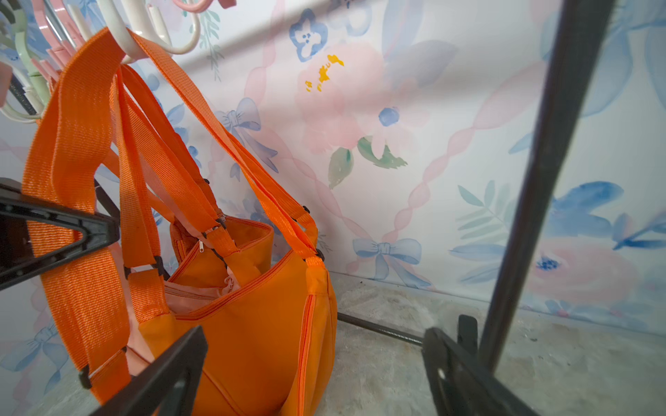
the white hook located at (122, 39) lateral side relative to the gripper:
left
remaining stroke from the jaw tips to the white hook located at (122, 39):
4.8 inches
